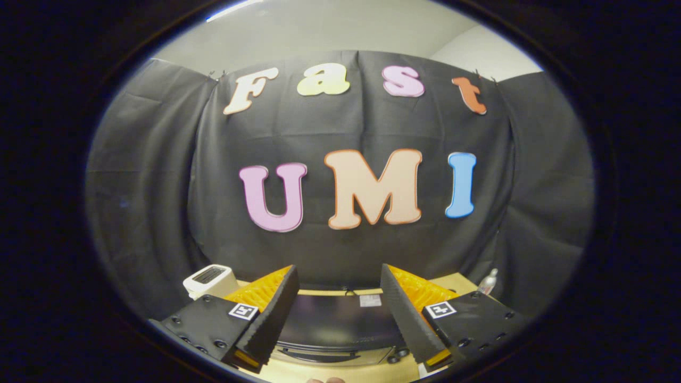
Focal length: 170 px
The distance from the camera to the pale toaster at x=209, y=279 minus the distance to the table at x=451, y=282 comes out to -18.6 cm.
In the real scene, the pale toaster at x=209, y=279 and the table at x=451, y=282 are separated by 101.3 cm, point to point.
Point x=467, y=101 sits 58.4 cm from the camera.
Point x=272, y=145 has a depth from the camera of 62.4 cm.
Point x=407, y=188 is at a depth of 61.6 cm.
